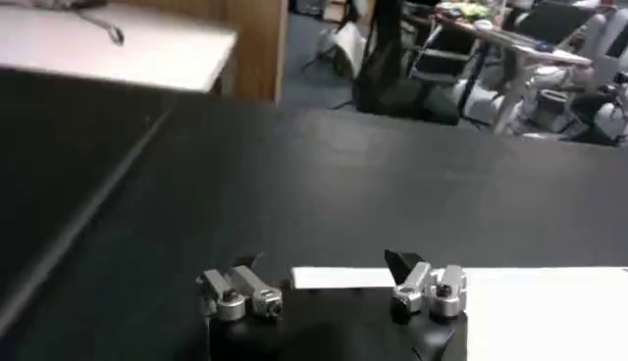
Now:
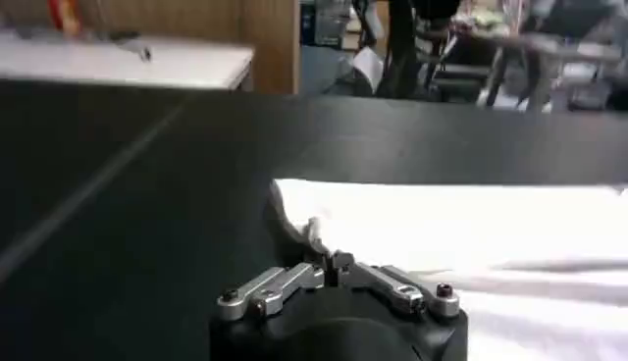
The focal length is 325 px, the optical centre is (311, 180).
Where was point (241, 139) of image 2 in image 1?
[227, 163]
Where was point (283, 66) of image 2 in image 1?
[265, 51]
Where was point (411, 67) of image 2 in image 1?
[396, 53]
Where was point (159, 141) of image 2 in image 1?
[139, 162]
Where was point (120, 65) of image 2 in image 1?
[88, 47]
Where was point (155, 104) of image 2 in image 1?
[132, 109]
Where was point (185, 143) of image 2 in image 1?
[168, 166]
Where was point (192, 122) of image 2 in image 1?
[174, 136]
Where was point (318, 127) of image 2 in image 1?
[305, 149]
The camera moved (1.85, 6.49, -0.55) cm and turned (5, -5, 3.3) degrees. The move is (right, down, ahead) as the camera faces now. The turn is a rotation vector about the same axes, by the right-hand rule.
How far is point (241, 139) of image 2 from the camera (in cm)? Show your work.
In image 1: (227, 163)
Lens distortion: small
Without the rotation = (227, 163) rotated by (-5, 5, -3.3) degrees = (257, 195)
Disparity in y = 195 - 139 = 56 px
Pixels from centre = 195 - 180 = 15 px
Depth = (focal length · move down - pixels from centre · move ahead) / disparity = (325 · 6.49 - 15 · (-0.55)) / 56 = (2109.25 - (-8.25)) / 56 = 2117.5 / 56 = 37.8 cm
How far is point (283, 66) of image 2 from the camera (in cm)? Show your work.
In image 1: (265, 51)
Lens distortion: small
Without the rotation = (265, 51) rotated by (-5, 5, -3.3) degrees = (288, 86)
Disparity in y = 86 - 66 = 20 px
Pixels from centre = 86 - 180 = -94 px
Depth = (focal length · move down - pixels from centre · move ahead) / disparity = (325 · 6.49 - (-94) · (-0.55)) / 20 = (2109.25 - 51.7) / 20 = 2057.55 / 20 = 102.9 cm
